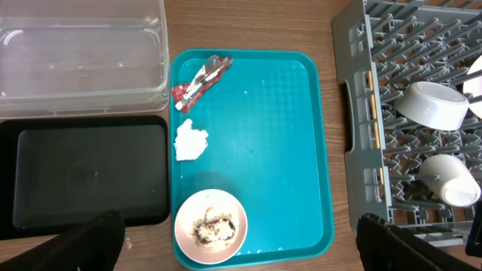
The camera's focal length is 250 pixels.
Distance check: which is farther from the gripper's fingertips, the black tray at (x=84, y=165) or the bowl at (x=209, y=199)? black tray
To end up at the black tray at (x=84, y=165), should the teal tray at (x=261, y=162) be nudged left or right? left
